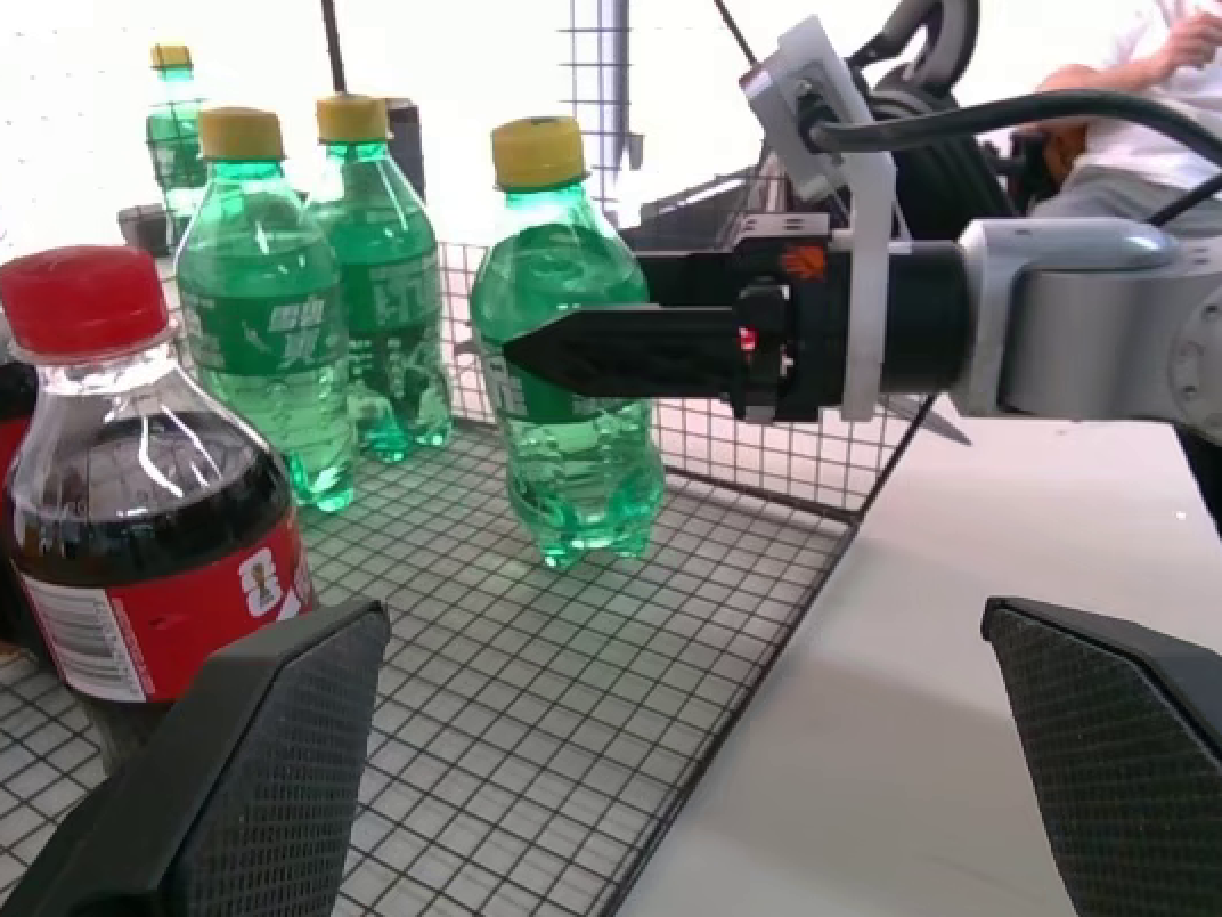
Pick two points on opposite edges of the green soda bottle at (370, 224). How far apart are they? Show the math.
Actual size ≈ 15.5 cm
Endpoints: (343, 94), (418, 444)
Size in the image = √((418 - 343)² + (444 - 94)²) = 358 px
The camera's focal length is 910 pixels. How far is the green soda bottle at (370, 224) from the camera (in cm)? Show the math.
Distance from the camera = focal length × actual size / size in the image = 910 × 15.5 / 358 = 39.4 cm
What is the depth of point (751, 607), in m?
0.346
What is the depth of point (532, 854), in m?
0.248
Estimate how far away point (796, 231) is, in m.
0.279
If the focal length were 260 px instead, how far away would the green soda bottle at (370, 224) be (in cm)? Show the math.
Distance from the camera = focal length × actual size / size in the image = 260 × 15.5 / 358 = 11.3 cm
